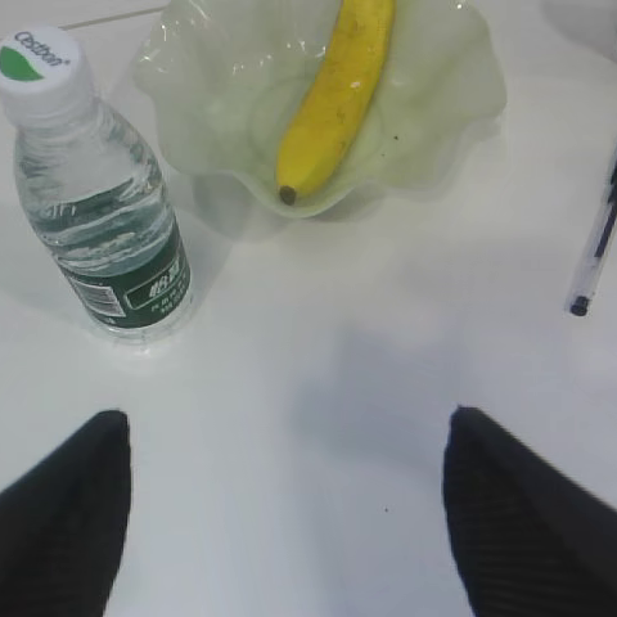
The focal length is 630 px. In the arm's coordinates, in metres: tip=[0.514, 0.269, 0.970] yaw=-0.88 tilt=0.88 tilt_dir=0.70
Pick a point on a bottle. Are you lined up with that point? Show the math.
Bottle: at (100, 219)
Where the gripper would land if lowered vertically: (280, 565)
Error right in the picture ≈ -0.073 m
Error up in the picture ≈ 0.115 m
Picture right, in the arm's axes = (cos(yaw), sin(yaw)) = (cos(-0.88), sin(-0.88)) = (0.637, -0.771)
Picture up, in the arm's axes = (-sin(yaw), cos(yaw)) = (0.771, 0.637)
Move = error right × picture right + error up × picture up = -0.073 × (0.637, -0.771) + 0.115 × (0.771, 0.637) = (0.042, 0.130) m
Target = tip + move = (0.514, 0.269) + (0.042, 0.130) = (0.556, 0.399) m
Distance to move = √(0.042² + 0.130²) = 0.137 m
Lined up (within 0.02 m)? 0.137 ≥ 0.02, so no
